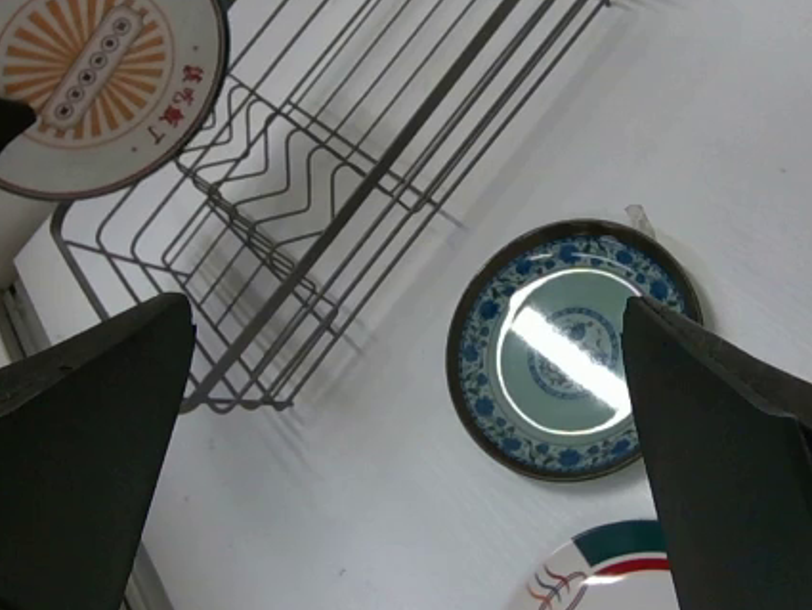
Q1. If we only count the gripper's forward direction, how far is the sunburst plate at (x=79, y=58) from the fingertips (cm)?
A1. Approx. 30.6 centimeters.

Q2. Quick one: lateral offset from the jaws to the sunburst plate at (x=79, y=58) (cm)?
A2. Close to 22.6 centimeters left.

